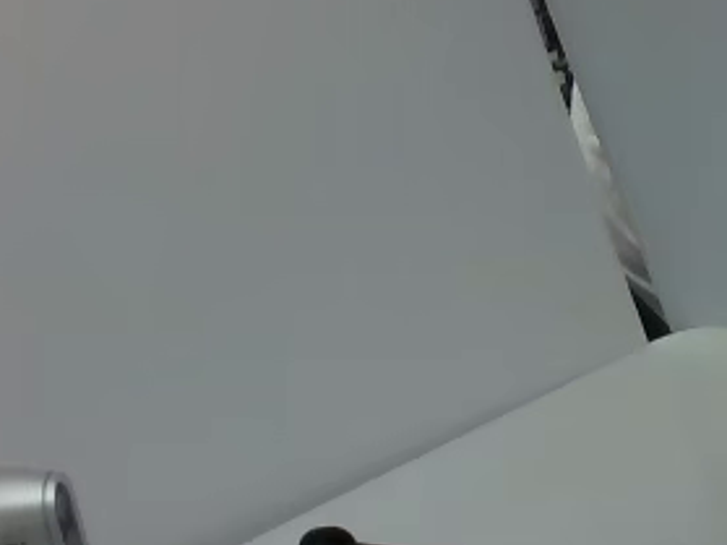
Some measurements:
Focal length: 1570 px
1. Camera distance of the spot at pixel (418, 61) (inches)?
about 37.1 in
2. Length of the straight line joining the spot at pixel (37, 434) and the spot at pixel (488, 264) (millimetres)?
about 282 mm
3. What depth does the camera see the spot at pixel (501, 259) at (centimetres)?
about 96.0 cm
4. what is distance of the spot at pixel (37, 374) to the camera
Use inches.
about 34.4 in
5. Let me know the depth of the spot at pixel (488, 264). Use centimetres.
about 95.8 cm
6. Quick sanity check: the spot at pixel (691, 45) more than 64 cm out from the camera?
yes
